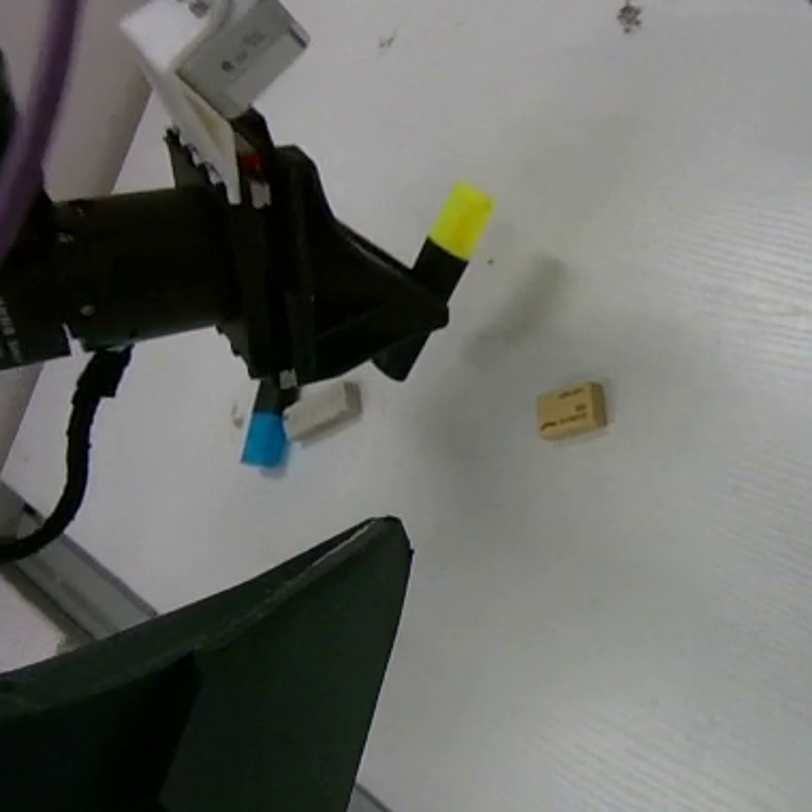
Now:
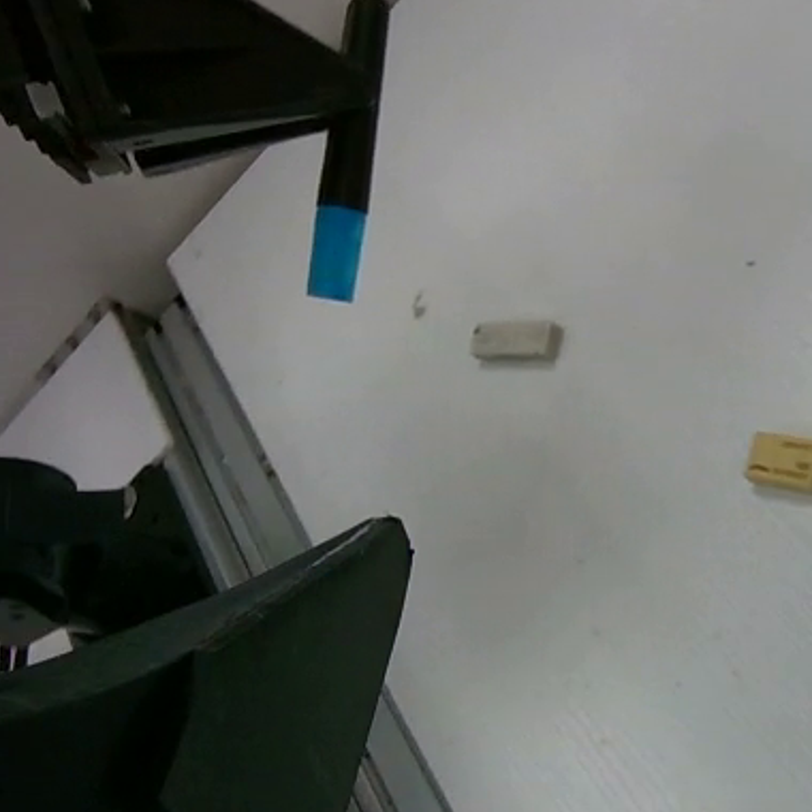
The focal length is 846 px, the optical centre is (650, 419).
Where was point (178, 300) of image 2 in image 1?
[26, 509]
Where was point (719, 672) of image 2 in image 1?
[580, 608]
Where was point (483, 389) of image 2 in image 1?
[315, 465]
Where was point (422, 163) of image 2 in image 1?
hidden
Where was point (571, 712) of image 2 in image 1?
[480, 700]
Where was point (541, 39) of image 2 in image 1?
hidden
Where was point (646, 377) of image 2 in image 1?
[441, 393]
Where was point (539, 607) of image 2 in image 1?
[424, 626]
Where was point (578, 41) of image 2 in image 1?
[290, 134]
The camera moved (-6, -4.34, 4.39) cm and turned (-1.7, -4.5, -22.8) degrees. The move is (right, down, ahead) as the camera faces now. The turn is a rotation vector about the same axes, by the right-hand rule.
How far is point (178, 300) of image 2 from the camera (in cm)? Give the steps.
In image 1: (26, 509)
Lens distortion: too large to triangulate
Estimated depth ≈ 69.1 cm
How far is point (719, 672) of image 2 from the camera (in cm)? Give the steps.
In image 1: (580, 608)
Lens distortion: small
Without the rotation = (580, 608) rotated by (1.7, 4.5, 22.8) degrees = (583, 553)
Disparity in x = 583 − 719 = -136 px
Pixels from centre = 583 − 650 = -67 px
Depth = (focal length × move right − pixels from centre × move ahead) ÷ disparity = (846 × (-6) − (-67) × 4.39) ÷ (-136) = (-5076 − (-294.13)) ÷ (-136) = -4781.87 ÷ (-136) = 35.2 cm
